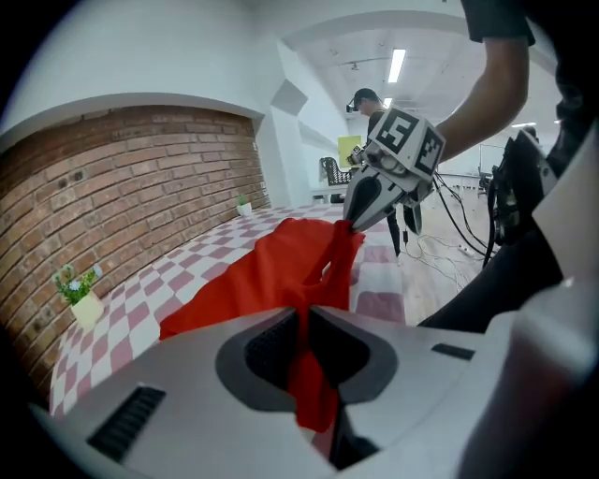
Q: How far back from the lens is the spot at pixel 231,241?
A: 47.2 cm
Q: How far back from the lens is the spot at pixel 233,172?
A: 80.7 cm
Q: How far back from the lens is the spot at pixel 315,109?
A: 163.7 cm
Q: How far back from the lens is the spot at pixel 278,242?
A: 30.2 cm
Q: How far back from the lens is the spot at pixel 280,183?
A: 103.4 cm
Q: How far back from the lens is the spot at pixel 313,156?
A: 196.7 cm
